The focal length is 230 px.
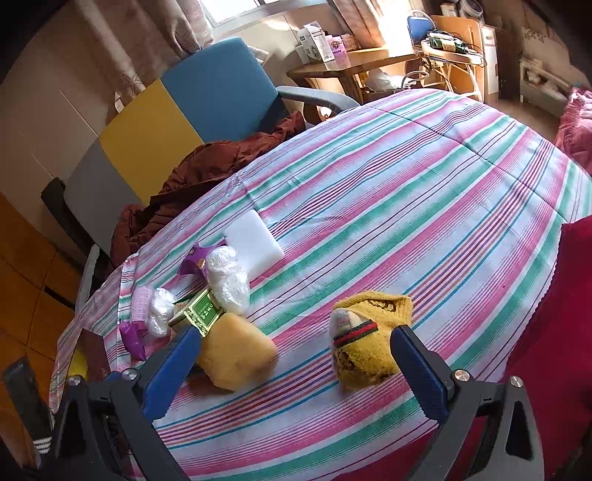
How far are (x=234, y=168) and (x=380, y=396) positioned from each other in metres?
0.493

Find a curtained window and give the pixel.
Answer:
(237, 10)

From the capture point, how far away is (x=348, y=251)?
239 millimetres

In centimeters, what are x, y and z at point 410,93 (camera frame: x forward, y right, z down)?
(39.4, 28.5, -40.8)

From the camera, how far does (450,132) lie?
275 mm

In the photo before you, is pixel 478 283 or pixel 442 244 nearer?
pixel 478 283

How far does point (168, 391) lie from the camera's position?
0.233ft

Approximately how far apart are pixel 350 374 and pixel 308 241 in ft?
0.552

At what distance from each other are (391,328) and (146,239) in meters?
0.593

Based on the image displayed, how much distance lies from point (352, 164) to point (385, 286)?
0.203 metres

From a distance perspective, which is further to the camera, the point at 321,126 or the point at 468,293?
the point at 321,126

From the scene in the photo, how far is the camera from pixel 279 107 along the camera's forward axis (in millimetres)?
806

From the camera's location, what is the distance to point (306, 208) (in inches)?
11.67

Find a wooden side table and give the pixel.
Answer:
(356,63)

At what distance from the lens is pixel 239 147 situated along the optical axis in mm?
551

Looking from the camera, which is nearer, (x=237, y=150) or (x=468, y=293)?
(x=468, y=293)

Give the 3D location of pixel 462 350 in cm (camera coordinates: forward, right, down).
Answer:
(13.8, 13.7, 7.5)

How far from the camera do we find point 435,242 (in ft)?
0.659

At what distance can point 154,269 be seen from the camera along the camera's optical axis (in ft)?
1.212
